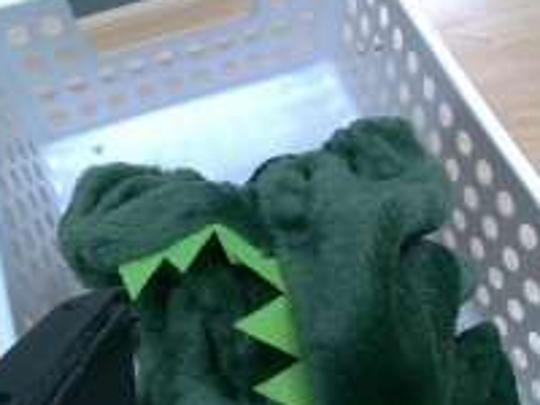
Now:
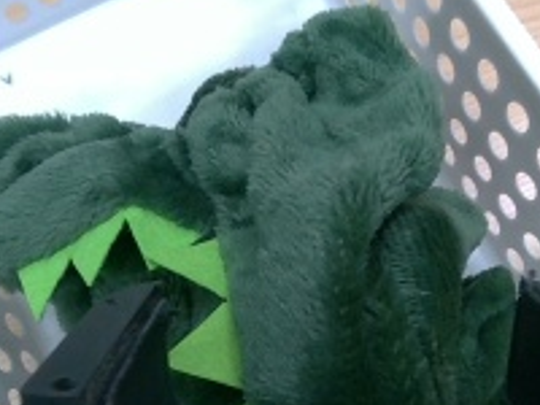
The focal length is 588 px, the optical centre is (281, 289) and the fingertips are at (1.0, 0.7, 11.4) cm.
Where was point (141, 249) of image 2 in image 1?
[226, 250]
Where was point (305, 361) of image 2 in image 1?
[353, 310]
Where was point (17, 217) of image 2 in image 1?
[125, 226]
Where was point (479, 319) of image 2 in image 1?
[471, 353]
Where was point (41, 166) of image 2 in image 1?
[148, 193]
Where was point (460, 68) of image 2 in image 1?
[463, 168]
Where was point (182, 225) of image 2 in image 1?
[252, 244]
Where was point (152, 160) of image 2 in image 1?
[234, 197]
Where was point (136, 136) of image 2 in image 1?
[217, 184]
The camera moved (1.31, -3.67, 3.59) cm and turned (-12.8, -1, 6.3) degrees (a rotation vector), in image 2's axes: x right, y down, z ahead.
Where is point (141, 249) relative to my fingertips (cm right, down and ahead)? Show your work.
Match in image 1: (226, 250)
Lens distortion: small
With the camera's turn undone = (226, 250) rotated by (12.8, 1, -6.3) degrees = (223, 120)
Disparity in y = 120 - 249 = -129 px
Pixels from centre = 120 - 289 = -169 px
Depth = (focal length * move down - pixels from centre * move ahead) / disparity = (588 * (-3.67) - (-169) * 3.59) / (-129) = (-2157.96 - (-606.71)) / (-129) = -1551.25 / (-129) = 12.0 cm
Right of the camera = (x - centre x) * depth / focal length = (141 - 281) * 12.0 / 588 = -2.9 cm
Down from the camera = (y - centre y) * depth / focal length = (249 - 289) * 12.0 / 588 = -0.8 cm
From the fingertips = (right, down, depth) - fingertips = (-2.9, -0.8, 12.0) - (1.0, 0.7, 11.4) = (-3.9, -1.5, 0.6) cm
Between the fingers? maybe
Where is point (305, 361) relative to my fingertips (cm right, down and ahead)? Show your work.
Match in image 1: (353, 310)
Lens distortion: small
With the camera's turn undone = (353, 310) rotated by (12.8, 1, -6.3) degrees = (359, 169)
Disparity in y = 169 - 361 = -192 px
Pixels from centre = 169 - 289 = -120 px
Depth = (focal length * move down - pixels from centre * move ahead) / disparity = (588 * (-3.67) - (-120) * 3.59) / (-192) = (-2157.96 - (-430.8)) / (-192) = -1727.16 / (-192) = 9.0 cm
Right of the camera = (x - centre x) * depth / focal length = (305 - 281) * 9.0 / 588 = 0.4 cm
Down from the camera = (y - centre y) * depth / focal length = (361 - 289) * 9.0 / 588 = 1.1 cm
From the fingertips = (right, down, depth) - fingertips = (0.4, 1.1, 9.0) - (1.0, 0.7, 11.4) = (-0.6, 0.4, -2.4) cm
Between the fingers? yes
